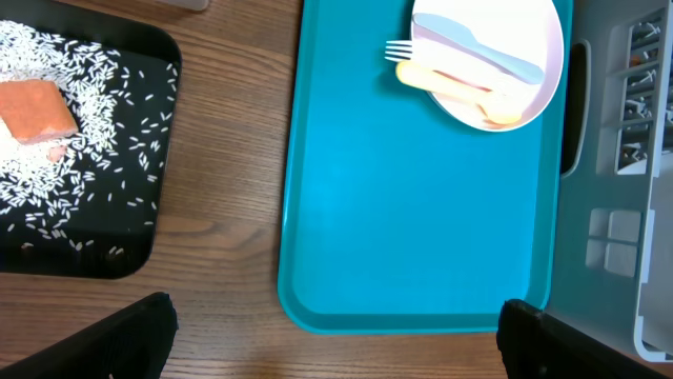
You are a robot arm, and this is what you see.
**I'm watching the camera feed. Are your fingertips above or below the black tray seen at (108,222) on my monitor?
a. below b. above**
a. below

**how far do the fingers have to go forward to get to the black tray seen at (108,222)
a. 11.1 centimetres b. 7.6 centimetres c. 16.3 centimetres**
c. 16.3 centimetres

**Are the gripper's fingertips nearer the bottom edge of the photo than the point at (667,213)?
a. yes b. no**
a. yes

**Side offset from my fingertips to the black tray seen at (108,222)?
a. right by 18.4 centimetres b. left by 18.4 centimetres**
b. left by 18.4 centimetres

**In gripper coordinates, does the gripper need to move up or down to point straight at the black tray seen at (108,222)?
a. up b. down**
b. down

